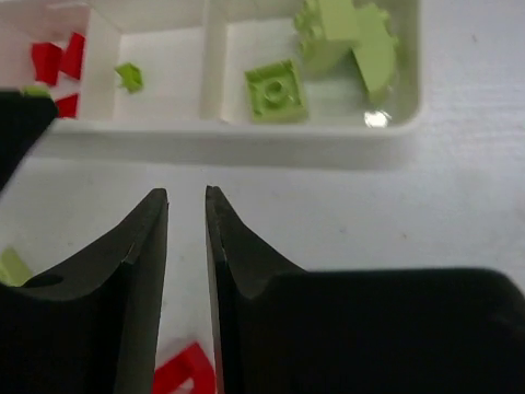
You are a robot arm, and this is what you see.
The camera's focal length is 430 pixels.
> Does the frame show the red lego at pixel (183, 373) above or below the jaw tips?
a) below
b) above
a
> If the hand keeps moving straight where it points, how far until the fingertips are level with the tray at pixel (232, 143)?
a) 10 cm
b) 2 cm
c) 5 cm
a
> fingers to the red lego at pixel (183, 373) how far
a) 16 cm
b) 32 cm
a
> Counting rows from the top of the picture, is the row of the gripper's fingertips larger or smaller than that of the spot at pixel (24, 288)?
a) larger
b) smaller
b
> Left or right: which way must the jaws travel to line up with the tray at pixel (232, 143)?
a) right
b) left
a
